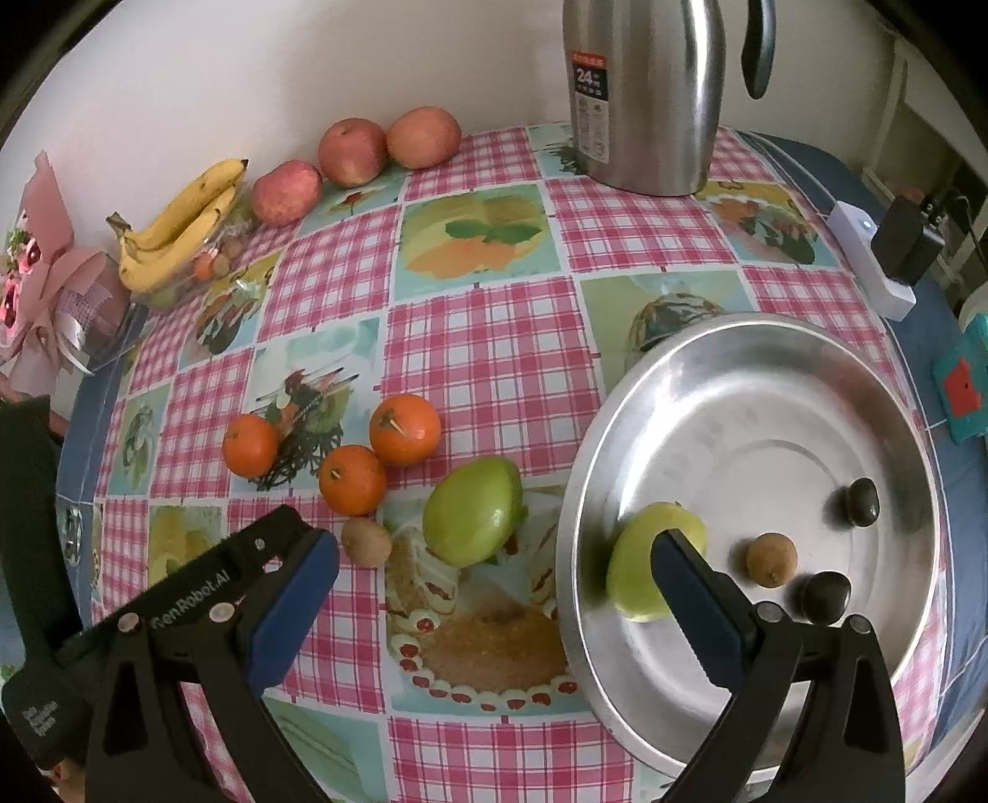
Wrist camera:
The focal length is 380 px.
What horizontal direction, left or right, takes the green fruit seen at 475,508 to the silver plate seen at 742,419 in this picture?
right

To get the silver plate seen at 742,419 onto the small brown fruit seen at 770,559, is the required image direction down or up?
down

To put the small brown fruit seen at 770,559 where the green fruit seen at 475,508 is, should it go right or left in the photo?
left

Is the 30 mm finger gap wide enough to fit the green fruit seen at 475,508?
no

